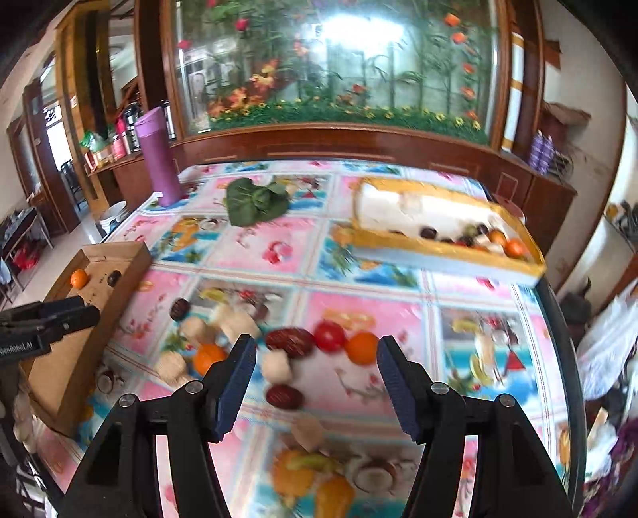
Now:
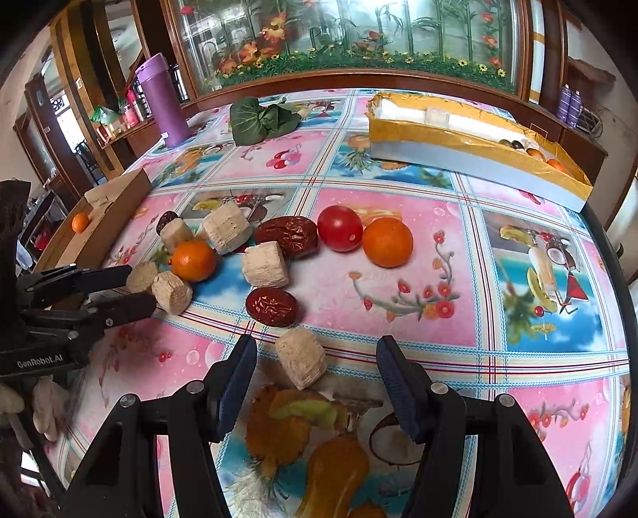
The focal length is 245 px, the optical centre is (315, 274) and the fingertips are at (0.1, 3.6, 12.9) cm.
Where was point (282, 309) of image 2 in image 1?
[290, 398]
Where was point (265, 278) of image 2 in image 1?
[279, 379]
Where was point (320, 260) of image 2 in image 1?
[314, 360]
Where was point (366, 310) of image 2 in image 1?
[348, 397]
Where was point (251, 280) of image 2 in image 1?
[268, 380]
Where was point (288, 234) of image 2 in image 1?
[292, 345]
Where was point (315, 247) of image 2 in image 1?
[310, 350]
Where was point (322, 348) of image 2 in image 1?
[320, 424]
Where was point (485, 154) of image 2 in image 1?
[449, 256]
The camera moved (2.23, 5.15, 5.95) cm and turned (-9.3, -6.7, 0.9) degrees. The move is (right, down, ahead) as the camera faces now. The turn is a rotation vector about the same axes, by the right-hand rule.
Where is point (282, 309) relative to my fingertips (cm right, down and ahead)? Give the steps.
Same point in image 1: (290, 398)
Lens distortion: too large to triangulate
Depth ≈ 12.8 cm
Right of the camera = (x − centre x) × depth ÷ focal length = (282 − 315) × 12.8 ÷ 245 = -1.7 cm
Down from the camera = (y − centre y) × depth ÷ focal length = (309 − 274) × 12.8 ÷ 245 = 1.8 cm
Offset = (right, down, depth) − fingertips = (-1.7, 1.8, 12.8) − (0.1, 3.6, 12.9) = (-1.8, -1.8, -0.1) cm
Between the fingers? no
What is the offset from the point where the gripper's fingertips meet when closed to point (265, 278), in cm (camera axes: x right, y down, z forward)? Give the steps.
Same point in image 1: (279, 379)
Lens distortion: too large to triangulate
Depth ≈ 13.8 cm
Right of the camera = (x − centre x) × depth ÷ focal length = (265 − 315) × 13.8 ÷ 245 = -2.8 cm
Down from the camera = (y − centre y) × depth ÷ focal length = (278 − 274) × 13.8 ÷ 245 = 0.2 cm
Offset = (right, down, depth) − fingertips = (-2.8, 0.2, 13.8) − (0.1, 3.6, 12.9) = (-2.9, -3.4, 0.9) cm
Between the fingers? no
